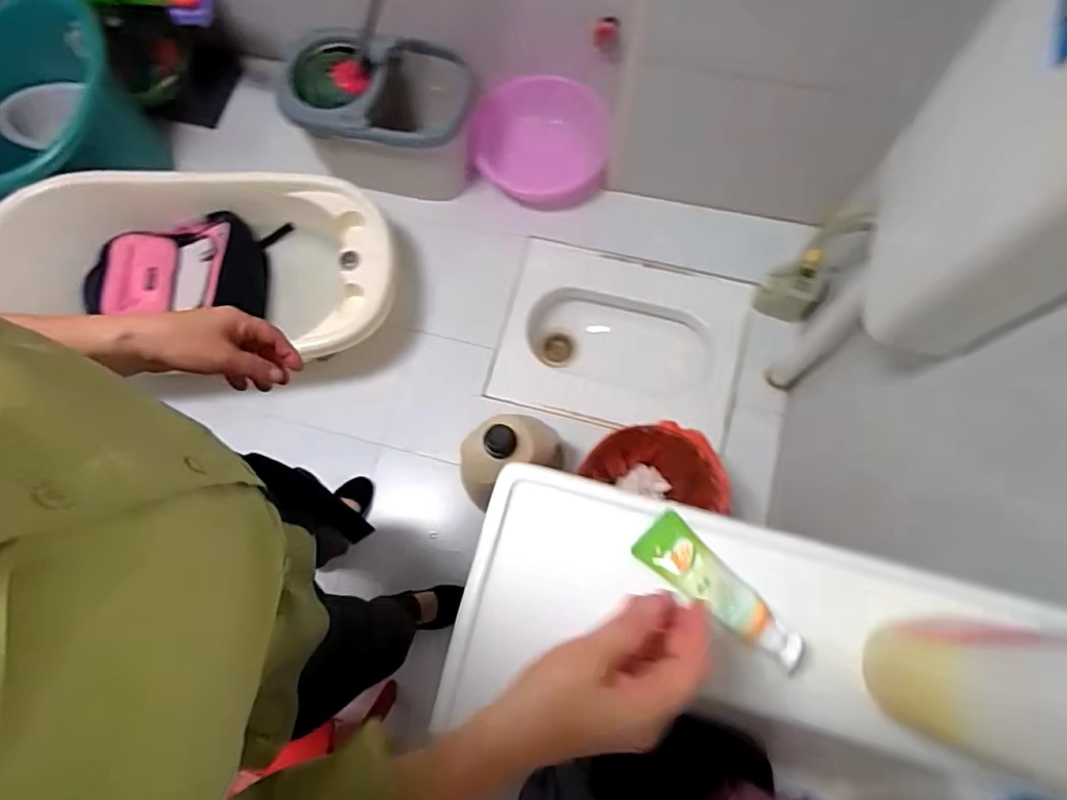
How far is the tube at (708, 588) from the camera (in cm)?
41.0
